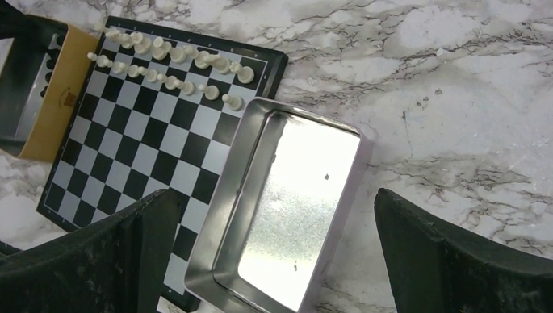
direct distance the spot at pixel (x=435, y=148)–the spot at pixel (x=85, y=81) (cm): 44.2
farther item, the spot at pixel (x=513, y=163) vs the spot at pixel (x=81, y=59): spot at pixel (x=81, y=59)
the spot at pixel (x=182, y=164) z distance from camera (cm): 38.5
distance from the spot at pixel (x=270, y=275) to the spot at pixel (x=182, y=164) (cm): 15.0
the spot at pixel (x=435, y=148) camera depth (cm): 29.7
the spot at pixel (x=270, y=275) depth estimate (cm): 33.9
